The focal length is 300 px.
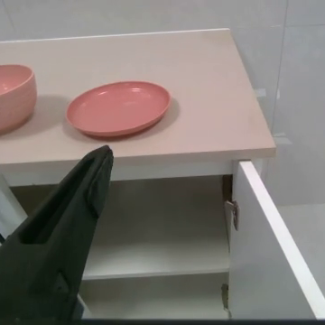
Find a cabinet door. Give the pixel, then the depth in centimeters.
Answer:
(281, 248), 30.0 centimeters

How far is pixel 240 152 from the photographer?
389 mm

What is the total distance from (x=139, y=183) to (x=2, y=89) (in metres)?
0.417

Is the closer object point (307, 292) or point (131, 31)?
point (307, 292)

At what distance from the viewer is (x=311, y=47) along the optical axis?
2.774 feet

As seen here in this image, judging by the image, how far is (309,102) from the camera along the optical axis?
0.972 meters

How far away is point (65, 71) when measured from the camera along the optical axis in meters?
0.667

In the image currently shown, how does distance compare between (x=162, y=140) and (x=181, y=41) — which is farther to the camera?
(x=181, y=41)

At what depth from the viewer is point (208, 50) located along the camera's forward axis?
0.680m

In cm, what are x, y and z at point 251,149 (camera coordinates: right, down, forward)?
(12.0, -1.8, 38.5)

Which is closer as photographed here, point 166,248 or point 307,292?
point 307,292

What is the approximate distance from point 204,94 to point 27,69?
0.967ft

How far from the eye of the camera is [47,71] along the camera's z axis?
68.1 cm

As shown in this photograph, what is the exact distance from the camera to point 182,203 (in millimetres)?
785

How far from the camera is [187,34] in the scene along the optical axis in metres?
0.774

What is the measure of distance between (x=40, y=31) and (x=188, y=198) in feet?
2.135

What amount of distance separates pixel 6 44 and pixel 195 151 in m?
0.735

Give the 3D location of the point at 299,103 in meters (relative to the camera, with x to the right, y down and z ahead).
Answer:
(0.484, -0.209, 0.978)
